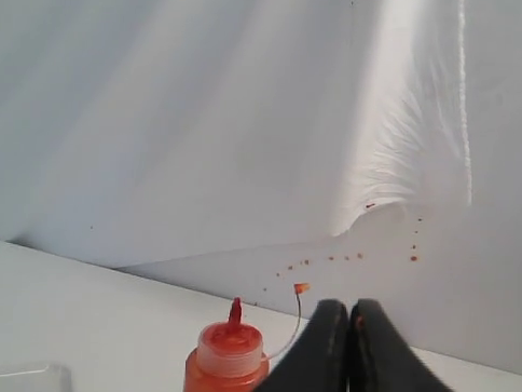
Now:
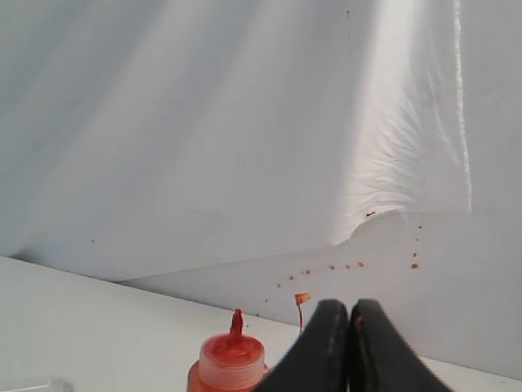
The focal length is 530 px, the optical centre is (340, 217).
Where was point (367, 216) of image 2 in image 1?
[367, 208]
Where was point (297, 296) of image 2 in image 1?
[296, 286]
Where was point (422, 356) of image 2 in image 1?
[418, 351]
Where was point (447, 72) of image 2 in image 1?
[450, 65]
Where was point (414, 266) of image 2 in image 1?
[413, 258]
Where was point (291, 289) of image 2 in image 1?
[290, 279]
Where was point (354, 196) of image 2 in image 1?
[354, 187]
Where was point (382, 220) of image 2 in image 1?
[381, 212]
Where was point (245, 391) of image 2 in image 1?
[244, 381]
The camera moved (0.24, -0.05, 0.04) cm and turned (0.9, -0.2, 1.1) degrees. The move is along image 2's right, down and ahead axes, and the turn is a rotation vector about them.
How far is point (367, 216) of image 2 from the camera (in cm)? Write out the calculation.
In image 1: (367, 208)
Lens distortion: small
Corrected for the turn = (367, 208) rotated by (-0.9, 0.2, -1.1) degrees = (369, 216)
Parallax in x = 369 - 367 = 2 px, too small to triangulate
Estimated depth ≈ 72.8 cm
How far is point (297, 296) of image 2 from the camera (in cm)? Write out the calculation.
In image 1: (296, 286)
Lens distortion: small
Corrected for the turn = (296, 286) rotated by (-0.9, 0.2, -1.1) degrees = (299, 295)
Parallax in x = 299 - 297 = 2 px, too small to triangulate
Estimated depth ≈ 82.8 cm
